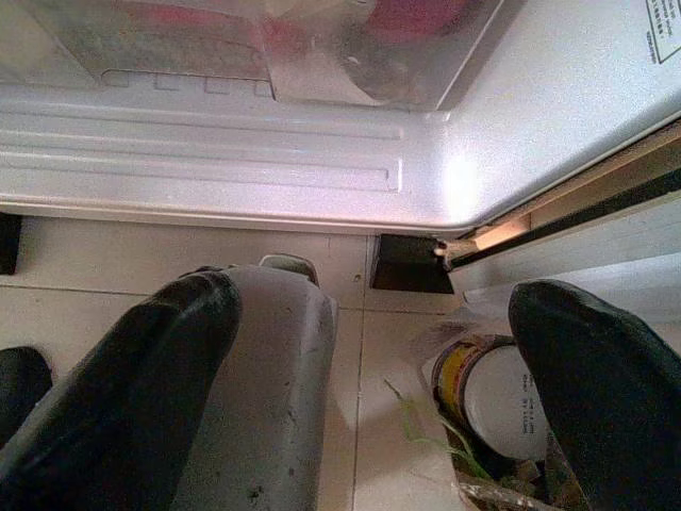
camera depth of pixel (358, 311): 527 mm
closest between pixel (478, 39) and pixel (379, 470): pixel (478, 39)
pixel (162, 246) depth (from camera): 498 mm
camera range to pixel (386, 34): 326 mm
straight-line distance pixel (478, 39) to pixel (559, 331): 303 mm
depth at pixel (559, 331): 84 mm
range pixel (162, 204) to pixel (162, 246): 94 mm
